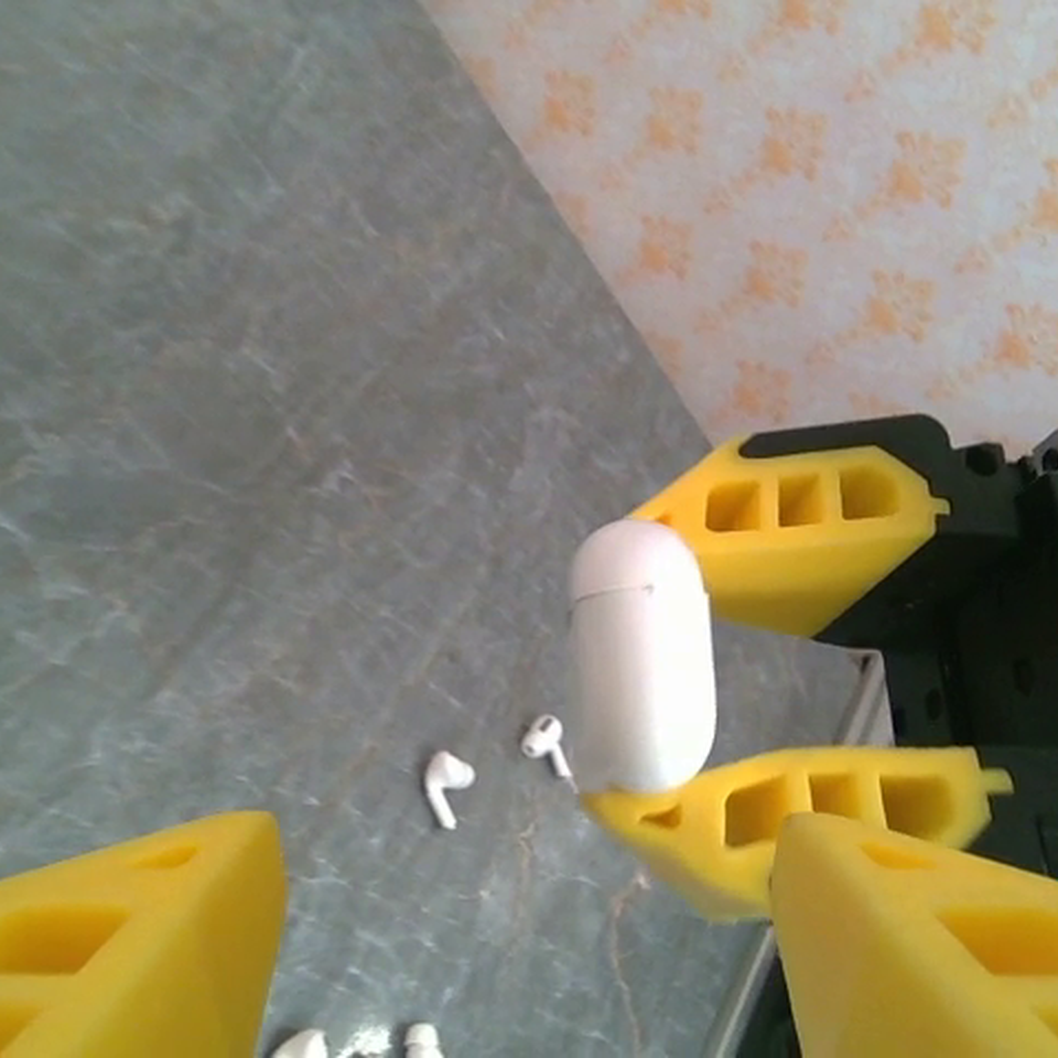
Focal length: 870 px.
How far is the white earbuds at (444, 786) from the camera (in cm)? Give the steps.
Real span ≈ 2.6 cm
Edge pixels: (434, 812), (456, 757)
Span in the image = sqrt((456 - 434)^2 + (812 - 757)^2) = 59 px
Depth = focal length * real span / span in the image = 870 * 2.6 / 59 = 38.3 cm
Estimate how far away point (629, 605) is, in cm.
13.2
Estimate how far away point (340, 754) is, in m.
0.359
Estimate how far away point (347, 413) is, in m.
0.442
